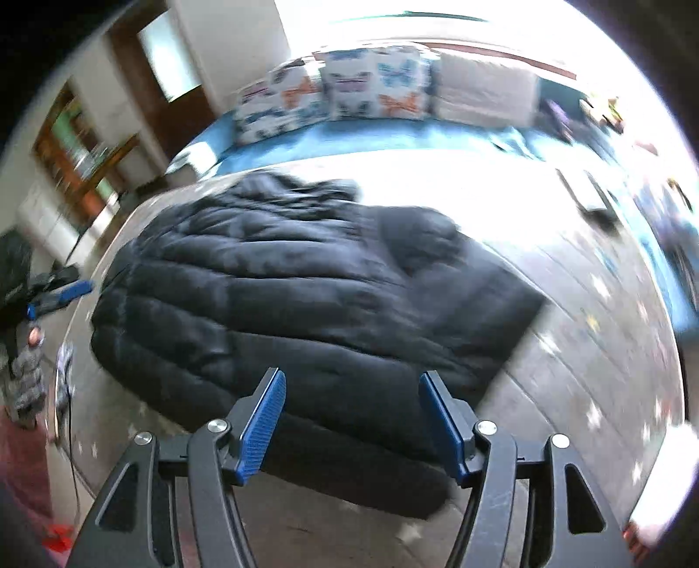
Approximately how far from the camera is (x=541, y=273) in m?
0.213

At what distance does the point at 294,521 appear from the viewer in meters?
0.157

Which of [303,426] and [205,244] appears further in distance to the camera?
[205,244]

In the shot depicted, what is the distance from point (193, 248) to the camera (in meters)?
0.240

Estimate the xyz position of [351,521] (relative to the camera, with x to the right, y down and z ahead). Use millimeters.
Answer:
(4, 170, 151)

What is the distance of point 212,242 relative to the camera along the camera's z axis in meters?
0.242

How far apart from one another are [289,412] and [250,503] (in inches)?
4.41

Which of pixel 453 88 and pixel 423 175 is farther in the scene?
pixel 453 88

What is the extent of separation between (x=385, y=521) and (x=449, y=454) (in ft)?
0.466

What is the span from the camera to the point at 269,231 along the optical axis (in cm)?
24.4

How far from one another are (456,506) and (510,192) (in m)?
0.353

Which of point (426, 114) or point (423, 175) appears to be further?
point (426, 114)

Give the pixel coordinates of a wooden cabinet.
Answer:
(74,148)

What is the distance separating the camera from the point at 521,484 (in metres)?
0.135

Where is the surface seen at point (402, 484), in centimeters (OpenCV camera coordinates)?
(3.8, 12.5, 14.6)

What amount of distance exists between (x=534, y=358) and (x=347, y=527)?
0.210 meters

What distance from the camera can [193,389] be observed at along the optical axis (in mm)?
170

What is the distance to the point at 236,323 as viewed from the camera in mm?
191
